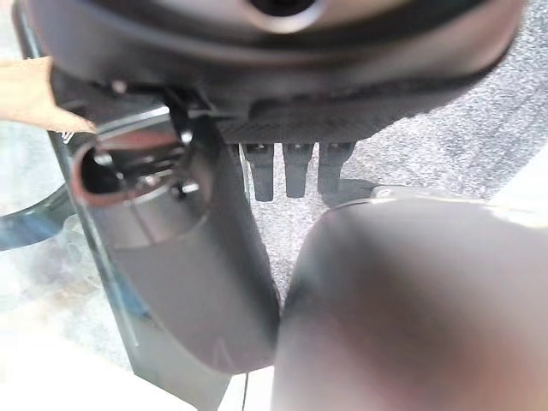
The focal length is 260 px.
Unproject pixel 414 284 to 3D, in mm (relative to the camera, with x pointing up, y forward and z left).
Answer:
(-29, 103, -57)

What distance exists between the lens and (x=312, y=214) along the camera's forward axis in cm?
62.4

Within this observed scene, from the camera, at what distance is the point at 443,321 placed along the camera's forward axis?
9.3cm

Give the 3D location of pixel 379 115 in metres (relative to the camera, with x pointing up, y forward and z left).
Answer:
(0.025, 0.067, -0.028)

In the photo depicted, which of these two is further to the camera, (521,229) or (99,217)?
(521,229)

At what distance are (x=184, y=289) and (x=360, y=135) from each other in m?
0.066

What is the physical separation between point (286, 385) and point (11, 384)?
0.619 m

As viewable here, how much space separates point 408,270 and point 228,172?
8.8cm

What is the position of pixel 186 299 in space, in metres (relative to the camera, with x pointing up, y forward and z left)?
(-0.022, 0.066, 0.022)

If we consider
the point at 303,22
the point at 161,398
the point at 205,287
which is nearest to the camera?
the point at 303,22

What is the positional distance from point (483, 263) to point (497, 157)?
1.871 feet

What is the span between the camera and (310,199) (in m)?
0.621

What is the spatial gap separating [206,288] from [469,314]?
0.092m

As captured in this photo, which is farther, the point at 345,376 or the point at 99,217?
the point at 345,376

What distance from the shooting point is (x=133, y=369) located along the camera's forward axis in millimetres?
410

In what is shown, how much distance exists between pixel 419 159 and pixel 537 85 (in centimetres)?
24.9

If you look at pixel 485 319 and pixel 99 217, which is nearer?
pixel 99 217

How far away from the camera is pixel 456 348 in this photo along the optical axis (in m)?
0.085

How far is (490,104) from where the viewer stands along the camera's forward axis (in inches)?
20.43

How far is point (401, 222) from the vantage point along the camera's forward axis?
13.1 cm

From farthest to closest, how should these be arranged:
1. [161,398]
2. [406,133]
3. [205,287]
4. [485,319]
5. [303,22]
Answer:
[406,133], [161,398], [485,319], [205,287], [303,22]

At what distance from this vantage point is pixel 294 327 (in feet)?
0.282

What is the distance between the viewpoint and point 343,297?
92 millimetres
